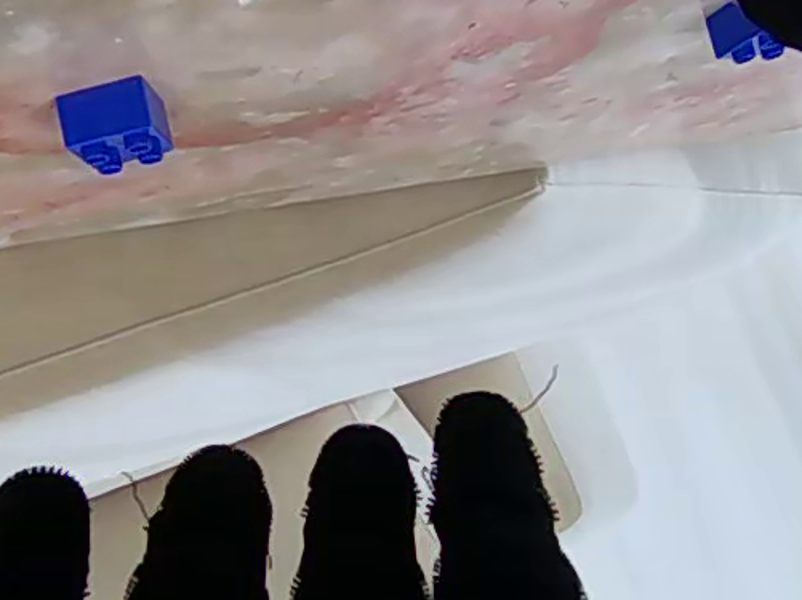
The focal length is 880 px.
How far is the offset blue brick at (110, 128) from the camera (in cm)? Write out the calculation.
Real size ~ 3.6 cm
Endpoints: (64, 140), (166, 114)
Size in pixels = sqrt((166 - 64)**2 + (140 - 114)**2) = 105 px
Depth = focal length * real size / size in pixels = 880 * 3.6 / 105 = 30.2 cm
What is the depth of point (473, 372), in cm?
55.2
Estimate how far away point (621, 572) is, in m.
0.553
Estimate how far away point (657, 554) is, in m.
0.564
